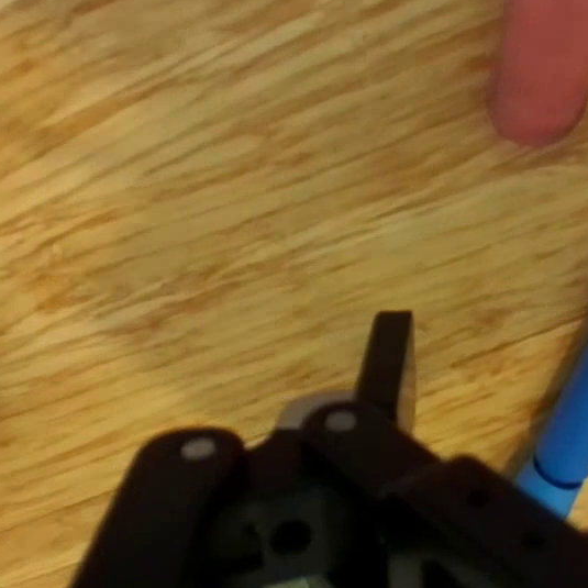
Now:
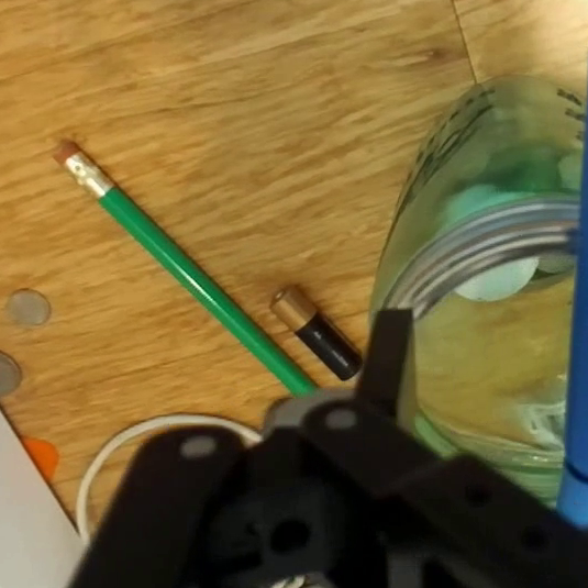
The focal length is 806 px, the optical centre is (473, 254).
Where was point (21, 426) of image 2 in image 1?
out of view
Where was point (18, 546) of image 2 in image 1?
out of view
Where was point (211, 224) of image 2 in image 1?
out of view
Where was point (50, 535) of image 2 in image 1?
out of view
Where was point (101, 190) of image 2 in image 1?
out of view
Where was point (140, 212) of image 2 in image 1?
out of view
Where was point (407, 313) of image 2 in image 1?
on the gripper
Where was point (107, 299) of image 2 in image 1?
out of view
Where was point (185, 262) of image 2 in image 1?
out of view
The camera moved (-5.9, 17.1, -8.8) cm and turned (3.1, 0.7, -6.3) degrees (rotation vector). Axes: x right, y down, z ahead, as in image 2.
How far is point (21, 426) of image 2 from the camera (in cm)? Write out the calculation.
Same point in image 1: out of view, so can't triangulate
Estimated depth ≈ 38.8 cm
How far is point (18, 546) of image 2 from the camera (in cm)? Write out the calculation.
Same point in image 1: out of view, so can't triangulate
Estimated depth ≈ 37.9 cm
